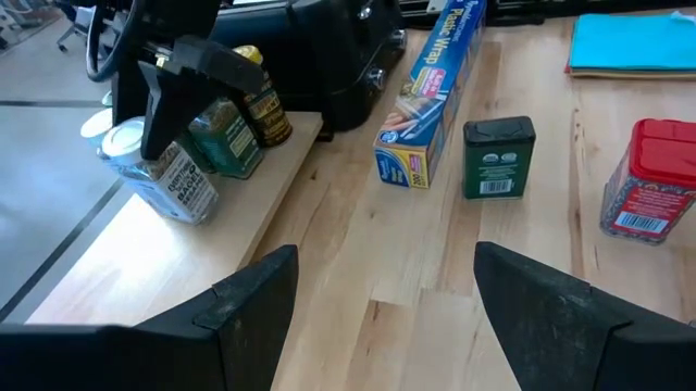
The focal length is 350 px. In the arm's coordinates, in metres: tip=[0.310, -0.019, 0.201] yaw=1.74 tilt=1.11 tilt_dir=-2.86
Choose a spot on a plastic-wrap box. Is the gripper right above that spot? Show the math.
Plastic-wrap box: pixel (429, 92)
Going straight down, the gripper lands: below the picture
Offset right in the picture ≈ 0.052 m
Offset up in the picture ≈ 0.304 m
Picture right, in the arm's axes = (cos(yaw), sin(yaw)) = (cos(1.74), sin(1.74)) = (-0.168, 0.986)
Picture up, in the arm's axes = (-sin(yaw), cos(yaw)) = (-0.986, -0.168)
Move = offset right × picture right + offset up × picture up = 0.052 × (-0.168, 0.986) + 0.304 × (-0.986, -0.168) = (-0.308, 0.000) m
Goal = tip + move = (0.310, -0.019) + (-0.308, 0.000) = (0.002, -0.019) m
Distance to move = √((-0.308)² + 0.000²) = 0.308 m
Lined up (within 0.02 m)? 0.308 ≥ 0.02, so no
